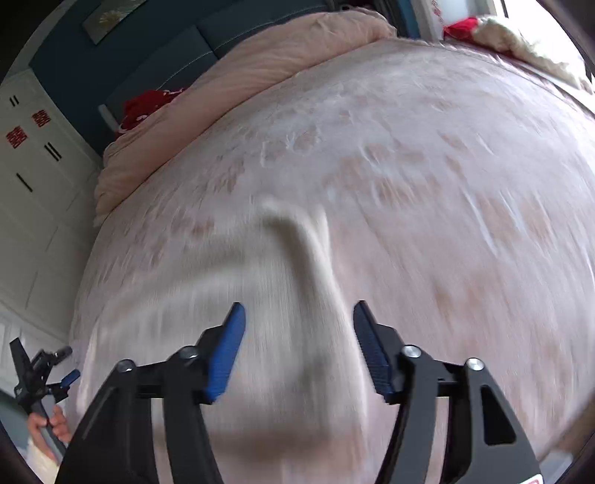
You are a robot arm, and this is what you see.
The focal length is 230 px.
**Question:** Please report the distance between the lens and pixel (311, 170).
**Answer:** Roughly 0.31 meters

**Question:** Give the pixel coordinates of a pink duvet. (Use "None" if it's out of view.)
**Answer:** (260, 63)

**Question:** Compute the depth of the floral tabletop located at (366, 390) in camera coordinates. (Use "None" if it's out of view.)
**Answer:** None

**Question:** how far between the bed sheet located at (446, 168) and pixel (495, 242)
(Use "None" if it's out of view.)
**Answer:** Roughly 0.11 meters

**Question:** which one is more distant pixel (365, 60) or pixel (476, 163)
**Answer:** Pixel (365, 60)

